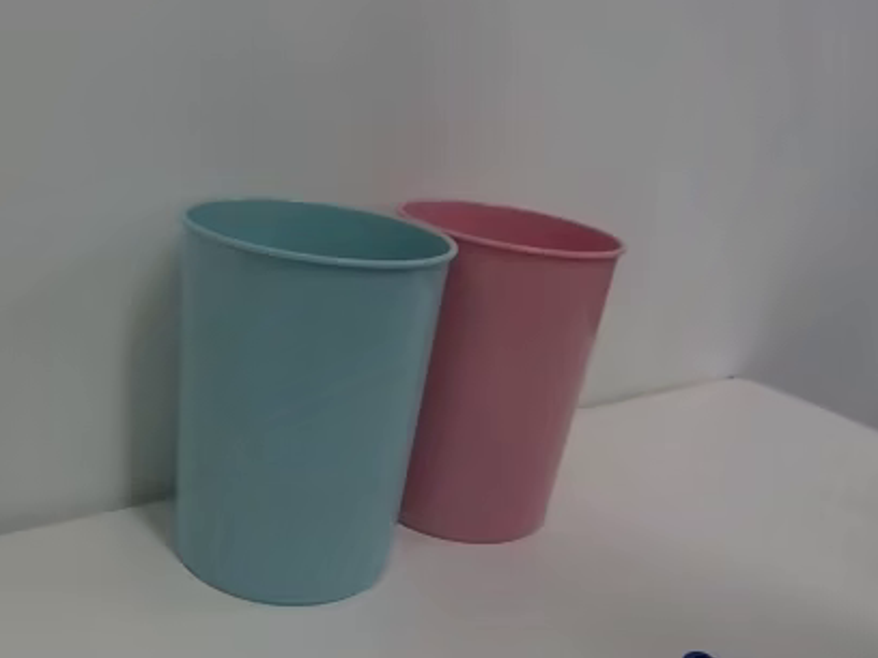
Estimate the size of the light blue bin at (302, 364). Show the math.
Actual size ≈ 26.7 cm
Edges: (281, 603), (323, 206)
Size in pixels = sqrt((323 - 281)^2 + (603 - 206)^2) = 399 px
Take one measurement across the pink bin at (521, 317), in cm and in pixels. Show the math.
Actual size ≈ 26.2 cm
Edges: (512, 209), (512, 538)
Size in pixels = 538 - 209 = 329 px
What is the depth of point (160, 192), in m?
0.527
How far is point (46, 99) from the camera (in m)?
0.466
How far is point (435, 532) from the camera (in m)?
0.636
